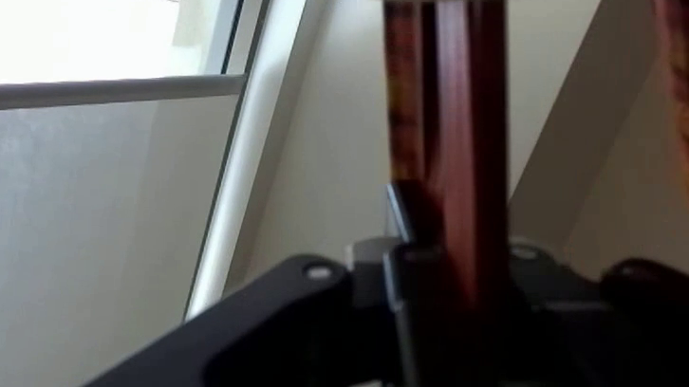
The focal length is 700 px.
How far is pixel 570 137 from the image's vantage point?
1.07m

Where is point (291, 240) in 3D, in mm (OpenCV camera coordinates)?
(-107, 93, 1391)

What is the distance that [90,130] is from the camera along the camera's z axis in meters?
1.06

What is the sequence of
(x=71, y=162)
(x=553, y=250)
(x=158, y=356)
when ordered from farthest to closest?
(x=553, y=250) → (x=71, y=162) → (x=158, y=356)

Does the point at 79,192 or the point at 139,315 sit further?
the point at 139,315

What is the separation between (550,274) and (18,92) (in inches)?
37.87

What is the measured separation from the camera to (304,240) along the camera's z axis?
1.37 m

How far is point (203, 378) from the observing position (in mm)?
94

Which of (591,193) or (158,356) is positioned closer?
(158,356)

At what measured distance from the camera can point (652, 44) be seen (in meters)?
1.10

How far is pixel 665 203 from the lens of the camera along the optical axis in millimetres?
1182

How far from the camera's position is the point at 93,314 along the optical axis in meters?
1.28

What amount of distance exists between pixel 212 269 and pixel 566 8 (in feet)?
2.75

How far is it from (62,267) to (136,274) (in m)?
0.17

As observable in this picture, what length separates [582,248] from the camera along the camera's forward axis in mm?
1294

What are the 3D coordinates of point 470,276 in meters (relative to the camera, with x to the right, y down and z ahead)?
(0.019, 0.013, 0.108)

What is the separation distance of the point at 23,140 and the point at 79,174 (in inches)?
4.84

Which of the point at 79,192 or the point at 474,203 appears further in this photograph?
the point at 79,192

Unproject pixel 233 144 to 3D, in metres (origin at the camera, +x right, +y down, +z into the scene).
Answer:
(-0.216, -0.095, 1.336)

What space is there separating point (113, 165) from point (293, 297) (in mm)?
1091

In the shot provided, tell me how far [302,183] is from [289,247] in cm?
14.1

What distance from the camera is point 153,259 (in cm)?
132.7

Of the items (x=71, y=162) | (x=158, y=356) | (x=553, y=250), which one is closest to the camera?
(x=158, y=356)
